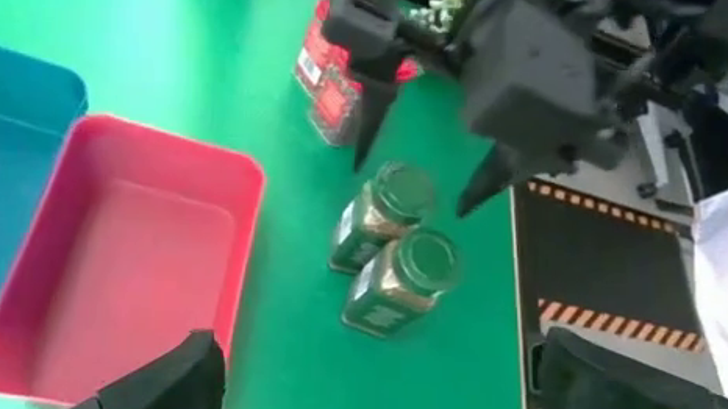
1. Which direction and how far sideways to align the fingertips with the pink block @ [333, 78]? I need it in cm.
1.2 to the left
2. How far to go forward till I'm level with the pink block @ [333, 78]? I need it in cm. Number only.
35.6
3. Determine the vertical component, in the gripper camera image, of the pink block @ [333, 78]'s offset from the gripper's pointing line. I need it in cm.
6.1 up
